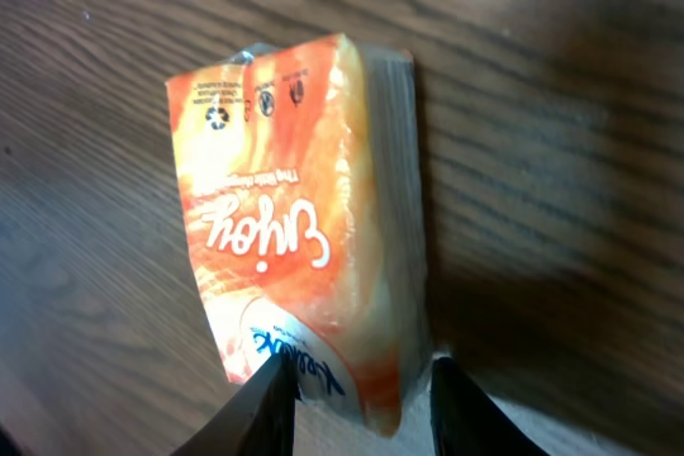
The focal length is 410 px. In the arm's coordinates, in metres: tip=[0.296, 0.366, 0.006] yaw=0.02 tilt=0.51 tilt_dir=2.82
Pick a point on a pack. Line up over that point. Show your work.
Pack: at (305, 228)
Where the gripper would land: (371, 377)
Error right in the picture ~ -0.005 m
Error up in the picture ~ 0.038 m
Picture right, in the arm's axes = (cos(yaw), sin(yaw)) = (cos(0.02), sin(0.02)) = (1.000, 0.020)
Picture up, in the arm's axes = (-sin(yaw), cos(yaw)) = (-0.020, 1.000)
Move = error right * picture right + error up * picture up = -0.005 * (1.000, 0.020) + 0.038 * (-0.020, 1.000) = (-0.006, 0.038) m
Target = tip + move = (0.296, 0.366) + (-0.006, 0.038) = (0.290, 0.404) m
Distance to move = sqrt((-0.006)**2 + 0.038**2) = 0.038 m
Lined up to begin with (within 0.02 m)? 0.038 >= 0.02, so no
